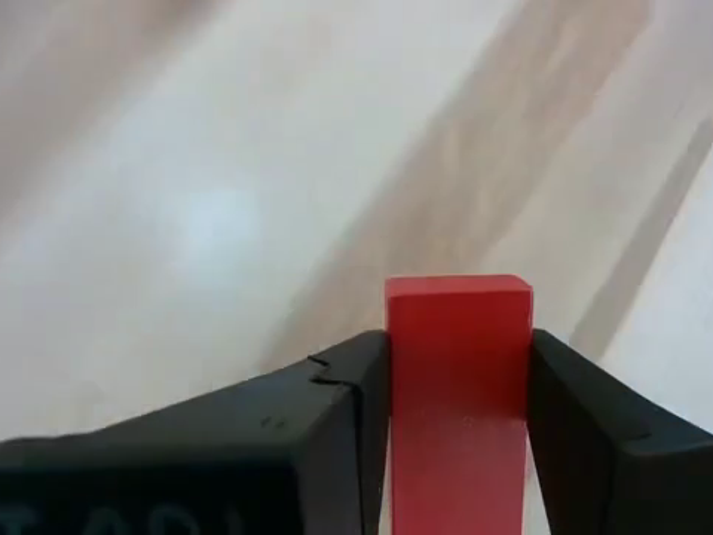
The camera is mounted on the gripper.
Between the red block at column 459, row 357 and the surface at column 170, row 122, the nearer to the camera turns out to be the red block at column 459, row 357.
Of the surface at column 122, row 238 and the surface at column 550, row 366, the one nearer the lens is the surface at column 550, row 366.
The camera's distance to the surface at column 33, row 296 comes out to 0.177 m.
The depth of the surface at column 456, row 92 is 0.198 m.
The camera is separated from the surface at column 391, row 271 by 0.187 m.
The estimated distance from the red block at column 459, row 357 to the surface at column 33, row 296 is 0.153 m.
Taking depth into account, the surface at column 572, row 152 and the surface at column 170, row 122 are 0.163 m apart.
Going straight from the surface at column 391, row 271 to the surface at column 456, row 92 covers 0.080 m.
